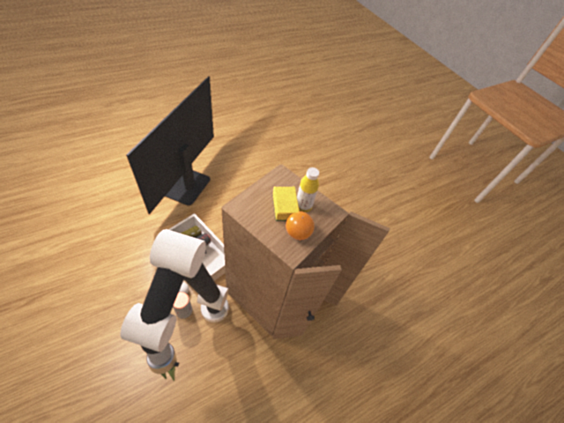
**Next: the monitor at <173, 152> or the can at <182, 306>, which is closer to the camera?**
The can, by the look of it.

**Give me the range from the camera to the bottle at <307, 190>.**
Its depth is about 2.7ft.

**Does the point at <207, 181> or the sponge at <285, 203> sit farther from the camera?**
Farther: the point at <207, 181>

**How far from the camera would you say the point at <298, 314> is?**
3.5ft from the camera.

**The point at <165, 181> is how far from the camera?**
Roughly 4.7ft.

